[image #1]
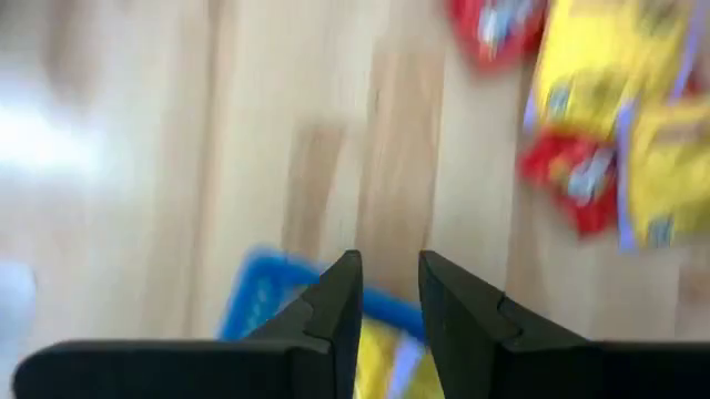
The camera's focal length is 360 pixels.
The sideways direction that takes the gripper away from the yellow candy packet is left.
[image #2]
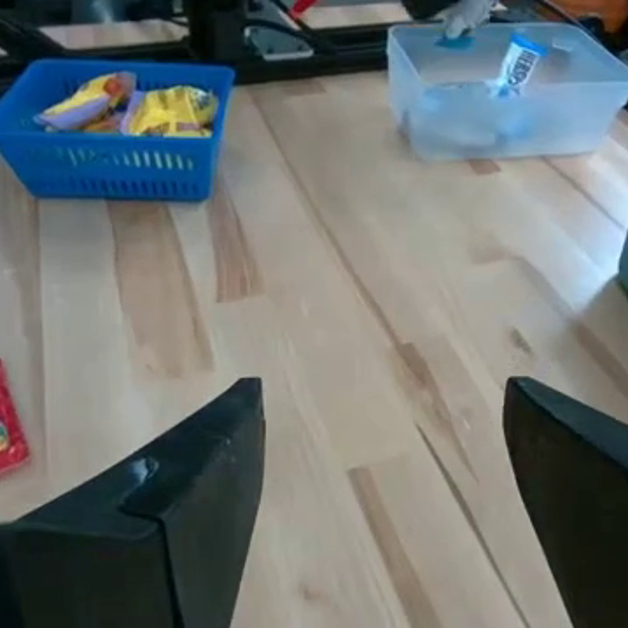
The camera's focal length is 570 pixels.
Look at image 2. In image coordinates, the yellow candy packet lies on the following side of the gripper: left.
